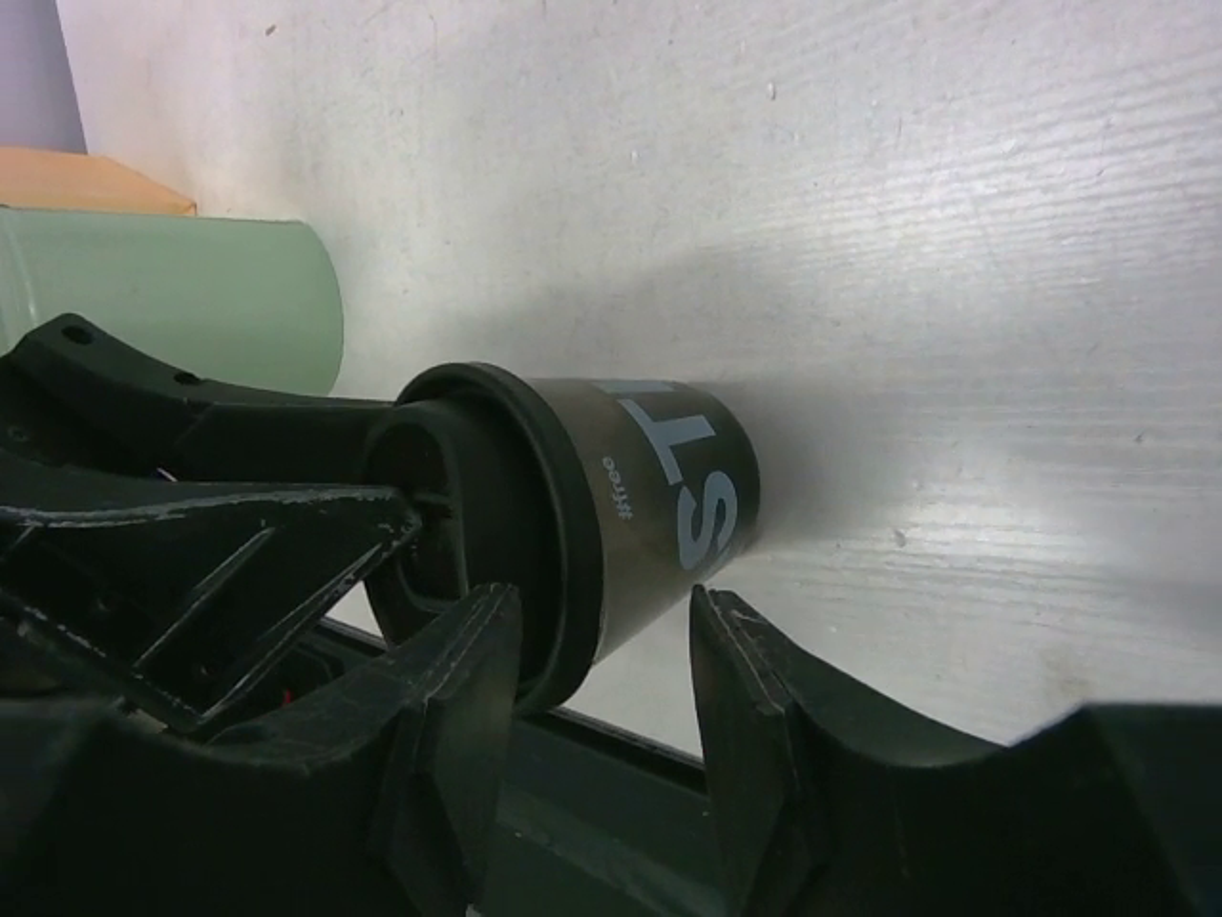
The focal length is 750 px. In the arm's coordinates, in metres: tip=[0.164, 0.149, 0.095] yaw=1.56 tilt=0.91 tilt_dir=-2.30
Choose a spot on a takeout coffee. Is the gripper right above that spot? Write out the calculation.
Takeout coffee: at (650, 501)
Where the gripper would land: (835, 442)
Error right in the image ≈ -0.012 m
Error up in the image ≈ -0.002 m
Image right, in the arm's axes = (cos(yaw), sin(yaw)) = (cos(1.56), sin(1.56)) = (0.011, 1.000)
Image up, in the arm's axes = (-sin(yaw), cos(yaw)) = (-1.000, 0.011)
Move = error right × image right + error up × image up = -0.012 × (0.011, 1.000) + (-0.002) × (-1.000, 0.011) = (0.002, -0.012) m
New position = tip + move = (0.164, 0.149) + (0.002, -0.012) = (0.166, 0.137) m
Distance to move = √(0.002² + (-0.012)²) = 0.012 m
Lined up (within 0.02 m)? 0.012 < 0.02, so yes
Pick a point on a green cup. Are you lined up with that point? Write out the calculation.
Green cup: at (172, 297)
Where the gripper would land: (835, 442)
Error right in the image ≈ -0.296 m
Error up in the image ≈ 0.024 m
Image right, in the arm's axes = (cos(yaw), sin(yaw)) = (cos(1.56), sin(1.56)) = (0.011, 1.000)
Image up, in the arm's axes = (-sin(yaw), cos(yaw)) = (-1.000, 0.011)
Move = error right × image right + error up × image up = -0.296 × (0.011, 1.000) + 0.024 × (-1.000, 0.011) = (-0.027, -0.296) m
New position = tip + move = (0.164, 0.149) + (-0.027, -0.296) = (0.137, -0.147) m
Distance to move = √((-0.027)² + (-0.296)²) = 0.297 m
Lined up (within 0.02 m)? 0.297 ≥ 0.02, so no
